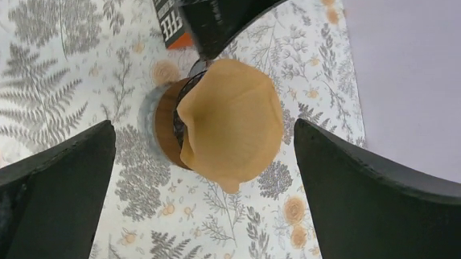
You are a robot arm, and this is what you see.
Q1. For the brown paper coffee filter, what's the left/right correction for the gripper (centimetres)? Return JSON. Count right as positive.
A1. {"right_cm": 2.6}

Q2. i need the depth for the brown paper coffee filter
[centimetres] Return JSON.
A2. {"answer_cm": 31.2}

